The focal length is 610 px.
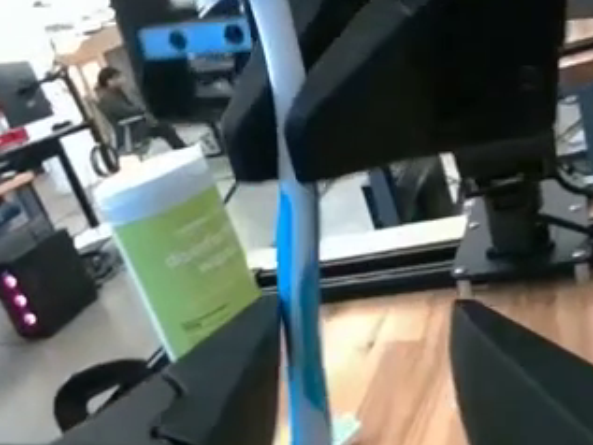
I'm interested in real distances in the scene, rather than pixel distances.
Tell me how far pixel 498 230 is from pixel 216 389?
1.931 ft

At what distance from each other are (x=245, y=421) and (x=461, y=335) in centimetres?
4.4

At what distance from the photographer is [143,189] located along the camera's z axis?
1.811ft

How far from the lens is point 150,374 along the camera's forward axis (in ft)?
2.196

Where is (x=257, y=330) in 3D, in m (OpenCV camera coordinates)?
(-0.006, 0.016, 0.090)

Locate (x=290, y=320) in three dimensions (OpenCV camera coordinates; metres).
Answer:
(-0.001, 0.018, 0.113)

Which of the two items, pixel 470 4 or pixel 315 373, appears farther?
pixel 470 4

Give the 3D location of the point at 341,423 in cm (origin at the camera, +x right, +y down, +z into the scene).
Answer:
(3.8, 17.0, 50.9)

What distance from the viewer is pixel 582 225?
615mm

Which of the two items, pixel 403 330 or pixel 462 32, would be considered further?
pixel 403 330

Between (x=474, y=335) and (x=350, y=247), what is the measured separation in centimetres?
72.3

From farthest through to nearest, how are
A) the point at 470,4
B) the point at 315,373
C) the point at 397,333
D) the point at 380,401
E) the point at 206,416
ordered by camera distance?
the point at 397,333 → the point at 380,401 → the point at 470,4 → the point at 315,373 → the point at 206,416

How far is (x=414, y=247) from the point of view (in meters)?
0.736

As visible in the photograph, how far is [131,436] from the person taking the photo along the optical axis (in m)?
0.061

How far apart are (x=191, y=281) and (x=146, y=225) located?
6.9 cm

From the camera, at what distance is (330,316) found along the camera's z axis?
70.7 centimetres

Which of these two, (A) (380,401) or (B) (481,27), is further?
(A) (380,401)

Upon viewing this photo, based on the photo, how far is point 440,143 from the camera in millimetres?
156

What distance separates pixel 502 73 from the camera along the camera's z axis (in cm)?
15.1

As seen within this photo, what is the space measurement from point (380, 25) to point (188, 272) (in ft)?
1.528

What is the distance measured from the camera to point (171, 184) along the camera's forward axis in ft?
1.831

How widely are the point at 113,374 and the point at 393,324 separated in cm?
31.1

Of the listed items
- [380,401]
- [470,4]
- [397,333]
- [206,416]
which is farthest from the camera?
[397,333]
